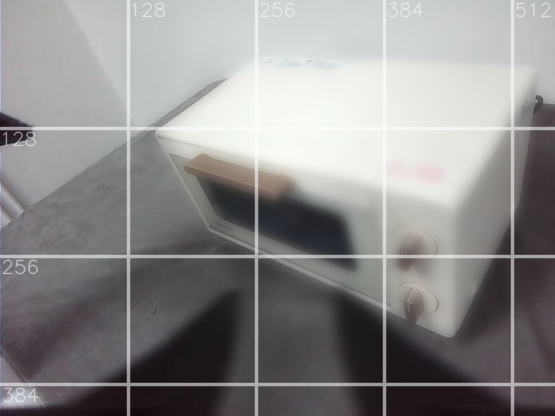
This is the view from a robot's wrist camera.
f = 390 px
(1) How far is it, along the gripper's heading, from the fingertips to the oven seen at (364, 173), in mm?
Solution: 196 mm along the approach axis.
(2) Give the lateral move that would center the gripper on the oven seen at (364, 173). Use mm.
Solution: That's 63 mm right.
